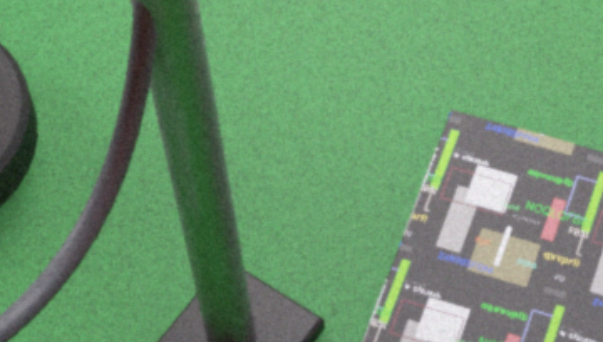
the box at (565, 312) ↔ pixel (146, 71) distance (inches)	12.9
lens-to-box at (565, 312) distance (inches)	38.0
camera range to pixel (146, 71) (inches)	28.5
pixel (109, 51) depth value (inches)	42.8
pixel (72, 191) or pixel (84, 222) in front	pixel (84, 222)
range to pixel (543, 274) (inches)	38.4
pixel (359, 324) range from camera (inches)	39.0
